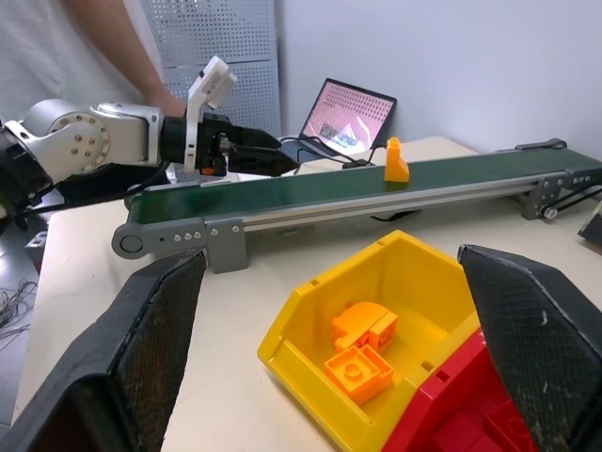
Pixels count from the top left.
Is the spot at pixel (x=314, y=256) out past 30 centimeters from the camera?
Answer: yes
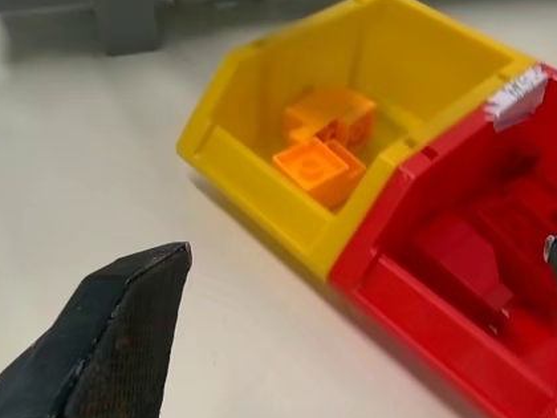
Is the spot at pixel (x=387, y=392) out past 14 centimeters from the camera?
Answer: yes
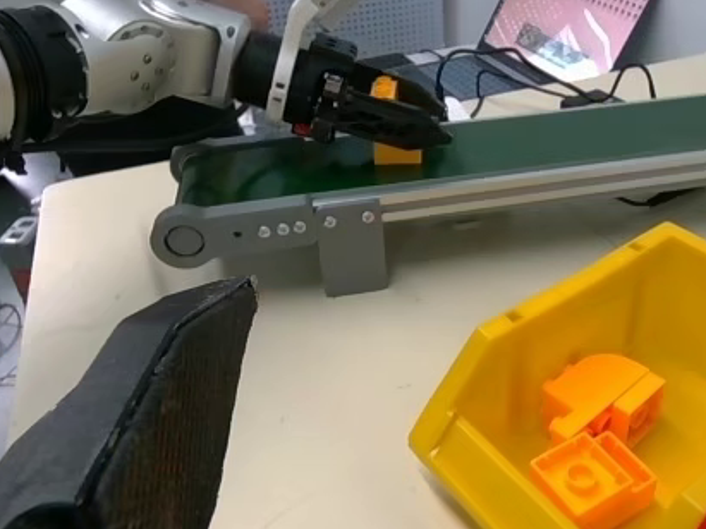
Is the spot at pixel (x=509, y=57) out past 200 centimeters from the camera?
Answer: no
